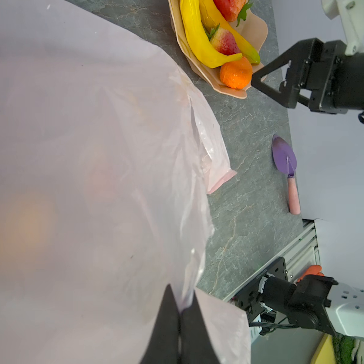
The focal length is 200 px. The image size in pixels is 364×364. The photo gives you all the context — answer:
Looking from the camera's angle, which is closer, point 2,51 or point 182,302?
point 182,302

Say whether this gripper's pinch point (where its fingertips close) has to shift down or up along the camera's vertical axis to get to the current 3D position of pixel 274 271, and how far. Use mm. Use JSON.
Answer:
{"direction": "down", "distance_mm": 153}

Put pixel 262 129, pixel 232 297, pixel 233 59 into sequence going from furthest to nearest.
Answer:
pixel 262 129 → pixel 232 297 → pixel 233 59

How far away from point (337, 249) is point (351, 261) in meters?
0.044

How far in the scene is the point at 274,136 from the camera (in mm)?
575

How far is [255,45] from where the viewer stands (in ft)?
1.425

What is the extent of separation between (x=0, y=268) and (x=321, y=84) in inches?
15.08

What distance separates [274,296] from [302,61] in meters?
0.396

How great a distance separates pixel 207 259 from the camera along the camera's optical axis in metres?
0.396

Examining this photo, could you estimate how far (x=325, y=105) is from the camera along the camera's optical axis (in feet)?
0.750

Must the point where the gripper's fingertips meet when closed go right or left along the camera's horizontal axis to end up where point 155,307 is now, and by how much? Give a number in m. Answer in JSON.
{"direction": "left", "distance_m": 0.031}

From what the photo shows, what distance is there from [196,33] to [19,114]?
26.4 centimetres

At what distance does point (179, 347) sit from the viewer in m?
0.065

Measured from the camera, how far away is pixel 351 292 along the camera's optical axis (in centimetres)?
34.5

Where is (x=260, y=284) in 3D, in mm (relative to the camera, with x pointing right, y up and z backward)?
(171, -210, -457)

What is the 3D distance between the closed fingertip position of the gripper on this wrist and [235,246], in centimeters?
37.9

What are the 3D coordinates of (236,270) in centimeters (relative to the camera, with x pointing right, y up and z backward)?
(11.6, -17.7, -44.4)

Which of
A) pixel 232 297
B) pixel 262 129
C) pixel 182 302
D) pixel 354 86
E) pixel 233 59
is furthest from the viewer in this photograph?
pixel 262 129

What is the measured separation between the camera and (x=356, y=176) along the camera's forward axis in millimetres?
572

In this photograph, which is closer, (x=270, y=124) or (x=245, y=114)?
(x=245, y=114)

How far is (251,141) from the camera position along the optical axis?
50.9 cm

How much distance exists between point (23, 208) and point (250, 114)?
19.21 inches

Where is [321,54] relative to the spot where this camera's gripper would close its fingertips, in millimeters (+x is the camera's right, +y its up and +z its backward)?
(154, 178, -129)

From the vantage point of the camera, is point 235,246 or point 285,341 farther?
point 285,341

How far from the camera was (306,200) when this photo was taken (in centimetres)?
67.7

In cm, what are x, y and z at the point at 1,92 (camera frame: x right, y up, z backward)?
(-19.6, 9.1, -21.1)

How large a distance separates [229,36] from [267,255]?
457mm
